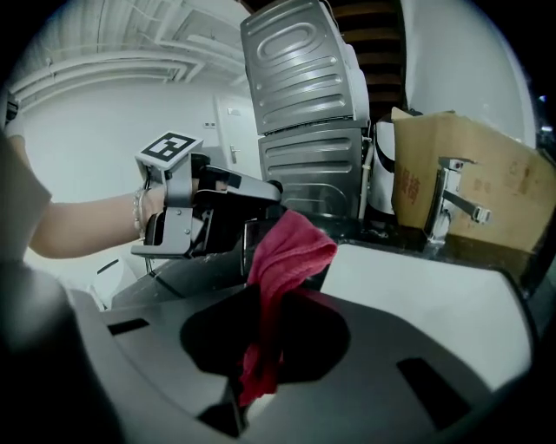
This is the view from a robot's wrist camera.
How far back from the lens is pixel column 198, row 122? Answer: Approximately 151.5 cm.
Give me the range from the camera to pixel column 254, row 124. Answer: Approximately 231.5 cm.
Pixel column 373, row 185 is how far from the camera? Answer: Approximately 93.7 cm.
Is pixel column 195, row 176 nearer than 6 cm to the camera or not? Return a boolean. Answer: False
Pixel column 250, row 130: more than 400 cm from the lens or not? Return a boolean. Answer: False
